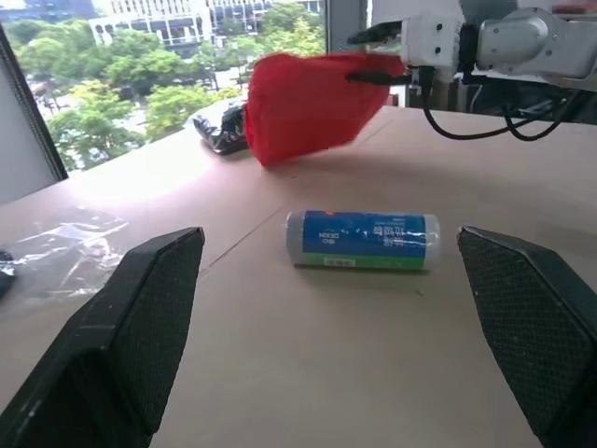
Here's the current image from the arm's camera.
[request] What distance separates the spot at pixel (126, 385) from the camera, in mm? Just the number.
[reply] 61
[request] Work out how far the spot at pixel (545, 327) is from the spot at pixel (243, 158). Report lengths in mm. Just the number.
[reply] 625
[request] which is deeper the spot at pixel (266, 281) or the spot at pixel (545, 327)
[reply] spot at pixel (266, 281)
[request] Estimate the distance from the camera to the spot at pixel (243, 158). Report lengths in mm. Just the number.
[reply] 659
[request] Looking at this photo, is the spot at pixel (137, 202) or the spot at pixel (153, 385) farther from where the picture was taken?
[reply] spot at pixel (137, 202)
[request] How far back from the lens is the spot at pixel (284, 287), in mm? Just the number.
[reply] 351
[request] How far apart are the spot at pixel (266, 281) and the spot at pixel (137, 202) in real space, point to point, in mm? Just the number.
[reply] 273
